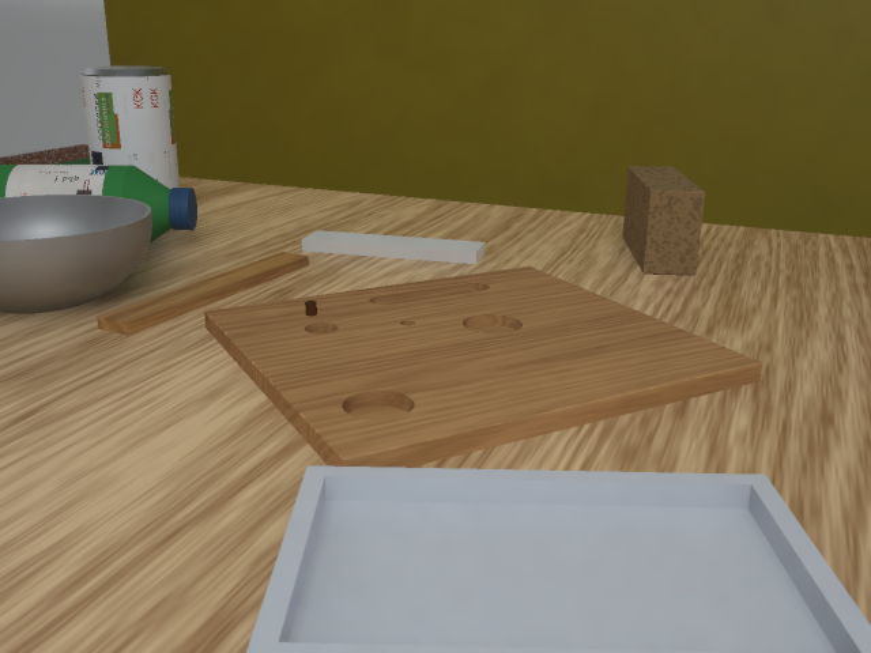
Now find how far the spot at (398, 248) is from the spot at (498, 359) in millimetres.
about 228 millimeters
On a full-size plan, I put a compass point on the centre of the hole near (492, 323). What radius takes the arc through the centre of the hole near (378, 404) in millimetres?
about 117 millimeters
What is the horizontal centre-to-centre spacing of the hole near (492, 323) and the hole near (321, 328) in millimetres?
about 88 millimeters
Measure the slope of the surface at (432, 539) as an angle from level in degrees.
about 0 deg
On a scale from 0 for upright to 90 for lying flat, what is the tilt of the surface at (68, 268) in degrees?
about 17 deg
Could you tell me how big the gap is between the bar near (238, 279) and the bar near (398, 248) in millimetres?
about 31 millimeters
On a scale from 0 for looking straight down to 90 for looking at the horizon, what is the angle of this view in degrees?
about 71 deg
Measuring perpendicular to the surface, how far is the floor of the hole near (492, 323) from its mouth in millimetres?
about 6 millimeters
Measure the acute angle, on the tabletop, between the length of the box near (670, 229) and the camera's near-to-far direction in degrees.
about 4 deg
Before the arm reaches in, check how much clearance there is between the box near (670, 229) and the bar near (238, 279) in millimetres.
about 226 millimeters
